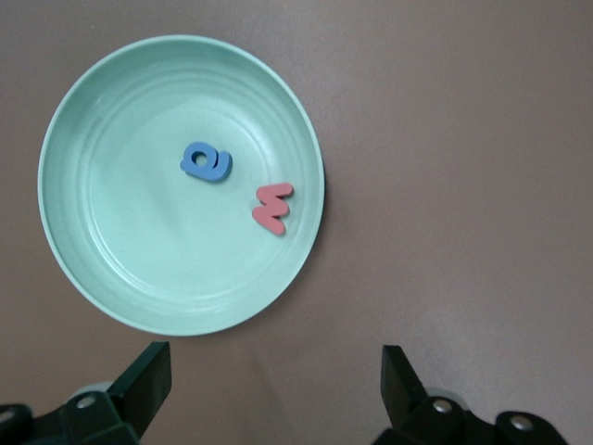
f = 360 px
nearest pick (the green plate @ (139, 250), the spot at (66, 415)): the spot at (66, 415)
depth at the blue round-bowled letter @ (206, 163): 9.9 inches
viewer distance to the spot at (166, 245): 10.4 inches
